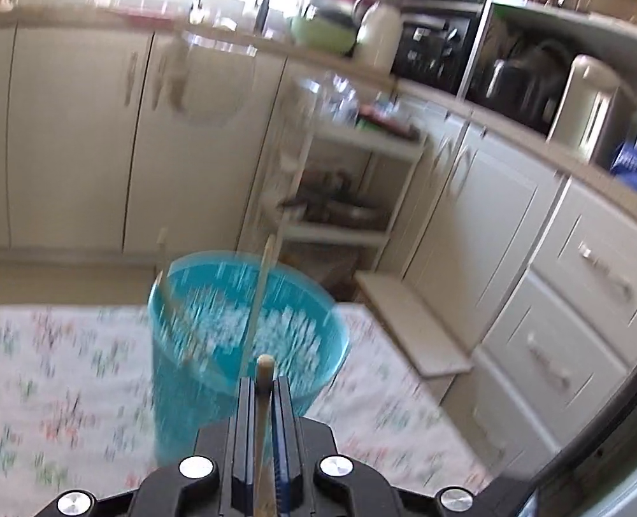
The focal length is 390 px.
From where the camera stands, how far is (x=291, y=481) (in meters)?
0.07

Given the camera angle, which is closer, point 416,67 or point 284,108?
point 284,108

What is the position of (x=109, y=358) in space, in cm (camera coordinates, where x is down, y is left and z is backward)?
(10.0, 21.2, -35.0)

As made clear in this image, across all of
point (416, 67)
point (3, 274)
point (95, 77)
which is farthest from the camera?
point (416, 67)

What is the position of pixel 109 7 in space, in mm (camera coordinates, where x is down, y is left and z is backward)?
(-651, 486, -736)

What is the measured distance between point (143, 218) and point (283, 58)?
623 millimetres

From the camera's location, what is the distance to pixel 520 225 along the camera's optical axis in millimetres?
809

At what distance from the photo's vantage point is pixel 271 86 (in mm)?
1033

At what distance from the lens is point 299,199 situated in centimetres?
95.1

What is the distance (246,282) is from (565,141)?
1.01m

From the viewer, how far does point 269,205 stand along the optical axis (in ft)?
3.55

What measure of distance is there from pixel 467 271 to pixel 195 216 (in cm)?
79.6

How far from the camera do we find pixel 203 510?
0.06 metres

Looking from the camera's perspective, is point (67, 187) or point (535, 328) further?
point (67, 187)

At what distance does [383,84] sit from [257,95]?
1.361 ft

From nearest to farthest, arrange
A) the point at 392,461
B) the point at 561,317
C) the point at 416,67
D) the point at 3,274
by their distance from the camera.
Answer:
1. the point at 392,461
2. the point at 561,317
3. the point at 3,274
4. the point at 416,67

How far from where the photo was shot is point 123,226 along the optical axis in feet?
3.51

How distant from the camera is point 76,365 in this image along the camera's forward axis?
1.065 feet

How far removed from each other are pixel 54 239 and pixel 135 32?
65.5cm

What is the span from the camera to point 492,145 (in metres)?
0.88

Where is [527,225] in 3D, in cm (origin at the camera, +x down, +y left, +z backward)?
(-8.0, -47.0, -79.0)

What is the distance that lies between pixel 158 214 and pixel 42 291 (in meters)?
0.42

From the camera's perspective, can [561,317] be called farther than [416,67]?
No
